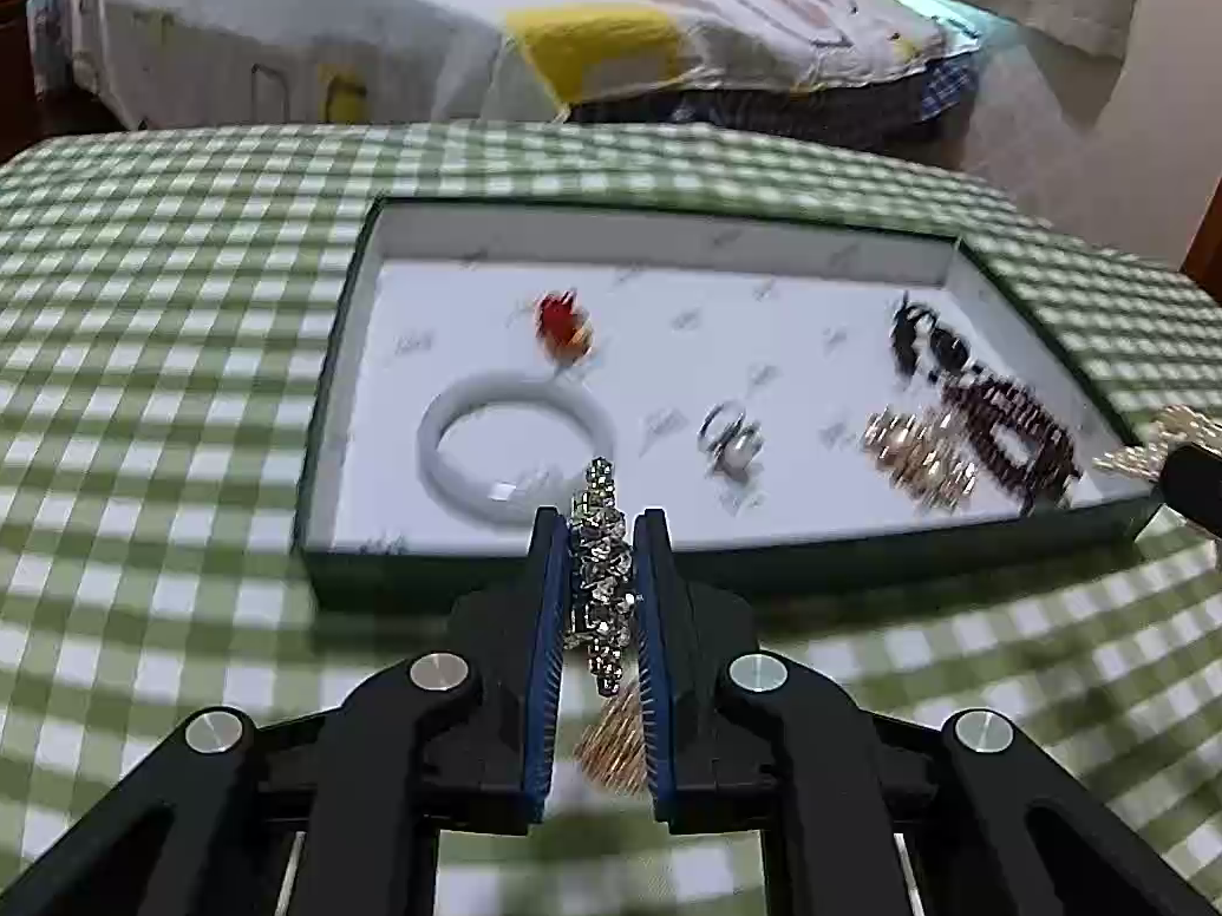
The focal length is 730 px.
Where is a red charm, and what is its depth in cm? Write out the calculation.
Pixel: (564, 325)
Endpoints: (551, 292), (574, 363)
Size in pixels = sqrt((574 - 551)**2 + (363 - 292)**2) = 75 px
Real size ~ 3.3 cm
Distance = focal length * real size / size in pixels = 730 * 3.3 / 75 = 32.1 cm
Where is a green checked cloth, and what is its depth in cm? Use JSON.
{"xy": [12, 478], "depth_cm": 20.6}
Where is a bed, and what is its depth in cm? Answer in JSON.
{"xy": [484, 6], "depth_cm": 58.0}
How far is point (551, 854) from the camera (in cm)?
15.0
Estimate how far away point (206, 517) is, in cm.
21.6
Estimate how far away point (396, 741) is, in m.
0.067
